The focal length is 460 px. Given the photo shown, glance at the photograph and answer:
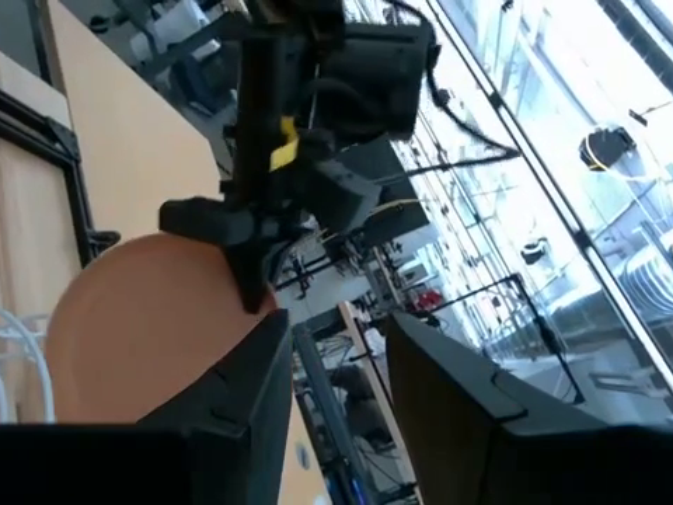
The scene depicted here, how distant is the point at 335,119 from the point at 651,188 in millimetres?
3899

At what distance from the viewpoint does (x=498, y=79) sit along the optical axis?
15.410 feet

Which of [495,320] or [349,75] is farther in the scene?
[495,320]

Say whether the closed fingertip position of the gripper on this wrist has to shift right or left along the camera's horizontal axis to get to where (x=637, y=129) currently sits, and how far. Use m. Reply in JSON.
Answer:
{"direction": "right", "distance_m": 2.135}

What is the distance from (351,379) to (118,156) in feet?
7.447

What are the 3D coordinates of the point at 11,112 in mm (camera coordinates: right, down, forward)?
(-492, -212, 647)

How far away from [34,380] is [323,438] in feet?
7.827

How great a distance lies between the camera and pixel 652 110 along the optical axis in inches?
125.71

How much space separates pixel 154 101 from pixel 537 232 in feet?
14.002

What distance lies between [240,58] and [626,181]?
13.509ft

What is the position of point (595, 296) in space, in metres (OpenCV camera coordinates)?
(2.597, 0.447, 4.766)

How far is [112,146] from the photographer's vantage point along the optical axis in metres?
0.930

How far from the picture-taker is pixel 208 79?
3.388 metres

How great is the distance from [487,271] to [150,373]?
15.119 ft

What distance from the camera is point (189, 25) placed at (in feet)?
10.829

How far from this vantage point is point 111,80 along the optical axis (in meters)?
1.069

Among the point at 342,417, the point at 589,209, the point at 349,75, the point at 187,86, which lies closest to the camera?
the point at 349,75

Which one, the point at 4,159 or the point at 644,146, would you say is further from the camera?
the point at 644,146

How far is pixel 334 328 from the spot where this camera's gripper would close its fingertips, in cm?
285.3

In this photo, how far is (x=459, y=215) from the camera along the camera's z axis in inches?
185.49

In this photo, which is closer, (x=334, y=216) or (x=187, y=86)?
(x=334, y=216)

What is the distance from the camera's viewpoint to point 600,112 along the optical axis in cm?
368.4

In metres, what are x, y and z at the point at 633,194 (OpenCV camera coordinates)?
(2.282, -0.449, 3.673)

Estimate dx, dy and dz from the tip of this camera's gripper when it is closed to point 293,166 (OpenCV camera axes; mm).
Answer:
(-34, -82, 223)

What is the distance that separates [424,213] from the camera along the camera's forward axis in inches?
117.69

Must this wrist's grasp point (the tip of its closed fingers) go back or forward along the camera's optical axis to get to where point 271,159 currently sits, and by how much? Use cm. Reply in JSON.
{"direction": "forward", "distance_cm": 21.4}

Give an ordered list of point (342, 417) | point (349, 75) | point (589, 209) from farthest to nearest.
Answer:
point (589, 209)
point (342, 417)
point (349, 75)
